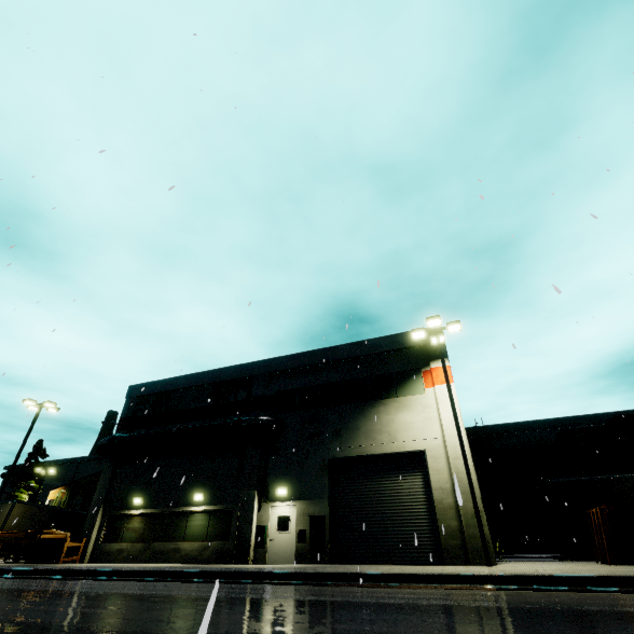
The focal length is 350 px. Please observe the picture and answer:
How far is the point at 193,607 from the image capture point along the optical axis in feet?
20.9

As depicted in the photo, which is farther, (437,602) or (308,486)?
(308,486)

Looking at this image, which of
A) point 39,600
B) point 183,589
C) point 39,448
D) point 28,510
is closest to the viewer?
point 39,600

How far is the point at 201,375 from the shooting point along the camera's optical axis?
24.4 m

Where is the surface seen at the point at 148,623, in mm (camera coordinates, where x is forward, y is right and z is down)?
(5035, -2392, 4423)

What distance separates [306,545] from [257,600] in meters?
10.6

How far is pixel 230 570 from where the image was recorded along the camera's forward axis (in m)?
11.2

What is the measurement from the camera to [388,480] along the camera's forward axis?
55.3 ft

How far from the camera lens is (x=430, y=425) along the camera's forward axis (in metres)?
17.1

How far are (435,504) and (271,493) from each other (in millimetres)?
8329

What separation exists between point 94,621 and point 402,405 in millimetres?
15089

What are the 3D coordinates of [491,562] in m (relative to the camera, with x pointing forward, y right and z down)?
(12.21, 6.19, 8.81)

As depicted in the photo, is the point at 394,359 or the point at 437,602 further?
the point at 394,359

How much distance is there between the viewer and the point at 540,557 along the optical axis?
961 inches

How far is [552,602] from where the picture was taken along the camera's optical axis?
641cm

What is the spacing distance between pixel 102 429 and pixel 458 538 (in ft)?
289

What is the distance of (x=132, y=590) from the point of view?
9.24 metres

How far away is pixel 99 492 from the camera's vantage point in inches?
889

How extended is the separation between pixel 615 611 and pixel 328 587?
6505 mm

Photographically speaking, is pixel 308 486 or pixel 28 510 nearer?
pixel 308 486

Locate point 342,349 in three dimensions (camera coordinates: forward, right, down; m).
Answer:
(21.05, 1.59, 2.22)

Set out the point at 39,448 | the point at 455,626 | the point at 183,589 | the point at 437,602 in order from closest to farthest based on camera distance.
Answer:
the point at 455,626 → the point at 437,602 → the point at 183,589 → the point at 39,448

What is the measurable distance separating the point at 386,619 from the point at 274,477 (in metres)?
14.8
